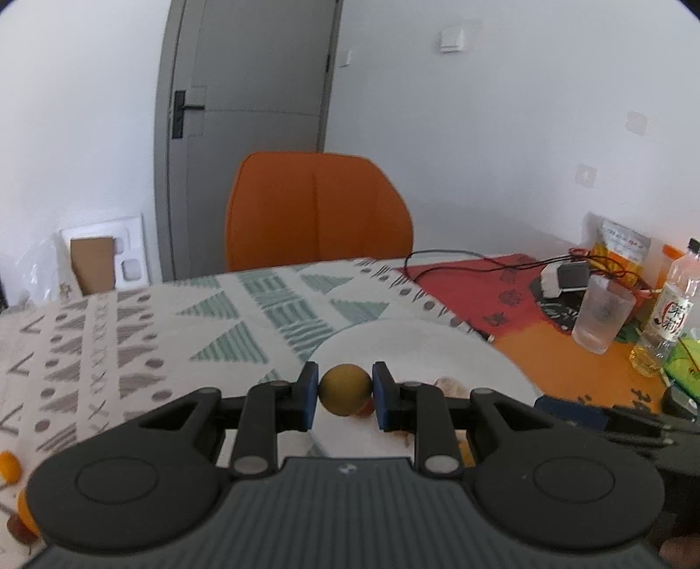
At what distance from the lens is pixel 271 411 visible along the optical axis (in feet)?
0.271

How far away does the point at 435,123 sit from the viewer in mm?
989

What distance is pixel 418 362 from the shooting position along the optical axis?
312 millimetres

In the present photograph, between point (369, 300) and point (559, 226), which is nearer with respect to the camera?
point (369, 300)

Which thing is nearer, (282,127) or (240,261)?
(240,261)

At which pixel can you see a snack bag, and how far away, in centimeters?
(621, 250), 52.6 centimeters

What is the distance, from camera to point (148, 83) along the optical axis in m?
1.043

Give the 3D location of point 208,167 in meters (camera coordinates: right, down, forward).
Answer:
(-0.673, -0.607, 1.393)

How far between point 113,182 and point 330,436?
5.196 feet

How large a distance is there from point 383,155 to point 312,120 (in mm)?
560

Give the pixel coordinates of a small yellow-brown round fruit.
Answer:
[344,390]

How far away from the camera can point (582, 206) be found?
628 mm

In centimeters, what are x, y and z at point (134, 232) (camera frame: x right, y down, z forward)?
(-103.3, -29.0, 130.8)

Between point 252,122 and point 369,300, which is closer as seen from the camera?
point 369,300

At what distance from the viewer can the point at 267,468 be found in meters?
0.058

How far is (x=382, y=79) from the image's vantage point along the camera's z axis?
1.163m

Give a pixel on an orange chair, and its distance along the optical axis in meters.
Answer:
(317, 210), 0.779 meters

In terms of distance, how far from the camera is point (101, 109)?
978 mm

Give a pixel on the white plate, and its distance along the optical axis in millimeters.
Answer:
(420,346), 320 millimeters

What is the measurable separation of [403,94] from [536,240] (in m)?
0.767

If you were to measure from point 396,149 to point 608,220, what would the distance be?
2.792ft

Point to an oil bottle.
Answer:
(670, 307)
